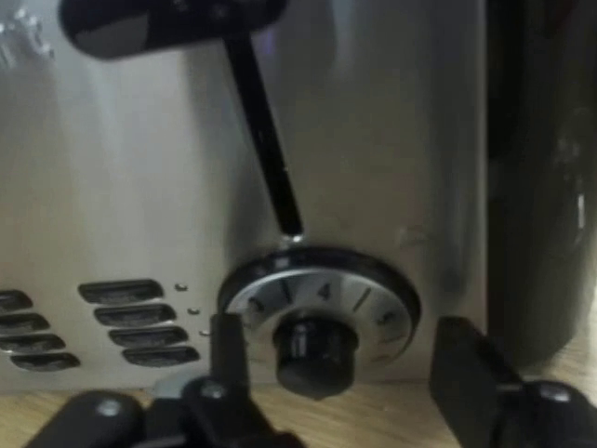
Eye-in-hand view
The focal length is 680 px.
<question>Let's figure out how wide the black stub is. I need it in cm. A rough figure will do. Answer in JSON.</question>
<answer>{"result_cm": 2}</answer>
